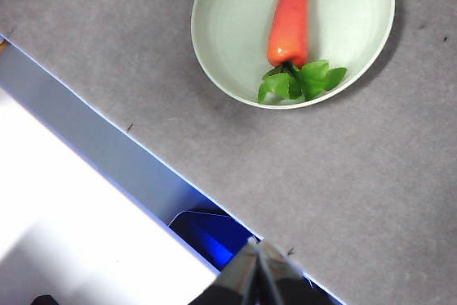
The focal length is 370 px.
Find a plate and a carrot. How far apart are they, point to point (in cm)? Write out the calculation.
Plate: pixel (351, 16), depth ≈ 36.8 cm
Carrot: pixel (287, 41), depth ≈ 33.7 cm
Offset across the image ≈ 7.5 cm
Depth offset = 36.8 - 33.7 = 3.1 cm
Total distance = √(offset across the image² + depth offset²) = √(7.5² + 3.1²) = 8.1 cm
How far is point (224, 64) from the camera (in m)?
0.391
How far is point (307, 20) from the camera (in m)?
0.355
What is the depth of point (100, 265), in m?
0.384
